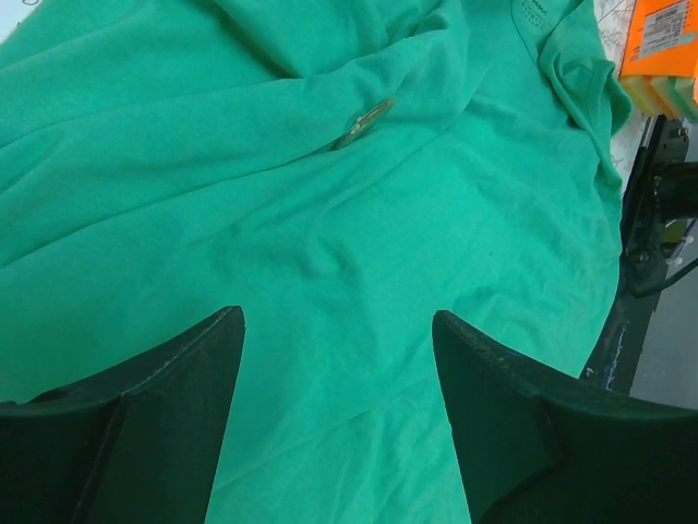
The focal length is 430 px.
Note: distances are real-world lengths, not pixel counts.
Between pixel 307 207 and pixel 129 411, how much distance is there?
17.3 centimetres

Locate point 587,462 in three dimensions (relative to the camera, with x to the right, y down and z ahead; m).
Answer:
(0.033, 0.027, 0.057)

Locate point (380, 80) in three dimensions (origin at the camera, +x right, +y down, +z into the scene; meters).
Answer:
(0.021, -0.097, 0.223)

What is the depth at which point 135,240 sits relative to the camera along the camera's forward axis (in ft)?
0.621

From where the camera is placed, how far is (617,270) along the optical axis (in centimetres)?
42.1

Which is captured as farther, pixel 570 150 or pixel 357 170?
pixel 570 150

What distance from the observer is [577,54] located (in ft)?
1.234

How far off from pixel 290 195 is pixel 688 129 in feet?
1.825

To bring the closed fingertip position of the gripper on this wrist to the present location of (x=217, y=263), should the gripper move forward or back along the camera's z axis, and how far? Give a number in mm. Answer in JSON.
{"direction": "forward", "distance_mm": 64}

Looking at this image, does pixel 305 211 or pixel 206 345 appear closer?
pixel 206 345

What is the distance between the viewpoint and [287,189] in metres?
0.226

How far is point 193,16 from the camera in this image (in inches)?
8.01

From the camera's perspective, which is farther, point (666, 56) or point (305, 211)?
point (666, 56)

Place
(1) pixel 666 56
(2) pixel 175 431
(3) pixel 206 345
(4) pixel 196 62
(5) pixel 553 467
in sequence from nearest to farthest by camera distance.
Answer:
1. (5) pixel 553 467
2. (2) pixel 175 431
3. (3) pixel 206 345
4. (4) pixel 196 62
5. (1) pixel 666 56

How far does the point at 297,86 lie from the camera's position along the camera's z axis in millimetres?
214

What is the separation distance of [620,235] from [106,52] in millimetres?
445

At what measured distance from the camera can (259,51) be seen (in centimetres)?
22.2

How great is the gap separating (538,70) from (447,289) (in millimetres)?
207

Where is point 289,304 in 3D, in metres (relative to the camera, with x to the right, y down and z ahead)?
(-0.028, 0.021, 0.236)

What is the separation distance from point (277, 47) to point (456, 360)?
0.595ft

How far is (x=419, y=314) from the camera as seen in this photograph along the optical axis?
0.284m

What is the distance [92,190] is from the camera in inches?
7.16

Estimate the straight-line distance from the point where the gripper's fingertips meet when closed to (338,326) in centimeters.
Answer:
10.4

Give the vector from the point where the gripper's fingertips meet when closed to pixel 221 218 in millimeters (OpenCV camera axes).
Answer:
(-56, -41, 58)

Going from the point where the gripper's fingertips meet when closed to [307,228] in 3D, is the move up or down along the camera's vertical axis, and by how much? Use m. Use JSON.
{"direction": "up", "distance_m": 0.038}

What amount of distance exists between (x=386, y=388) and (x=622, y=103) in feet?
1.123

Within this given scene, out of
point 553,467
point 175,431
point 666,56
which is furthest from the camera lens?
point 666,56
